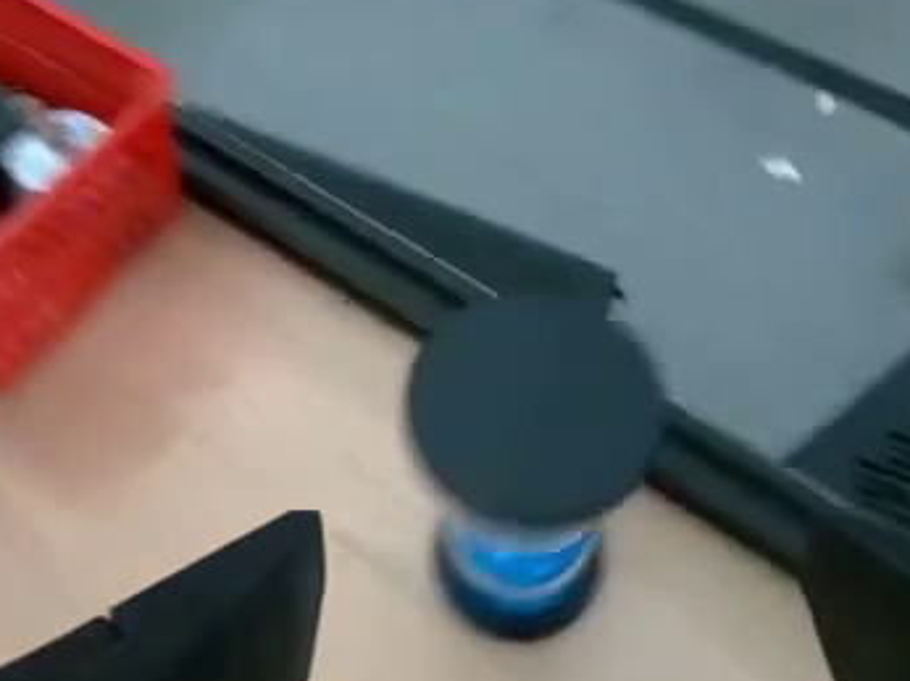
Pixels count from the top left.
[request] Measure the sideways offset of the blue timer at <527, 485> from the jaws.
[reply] left: 0.3 centimetres
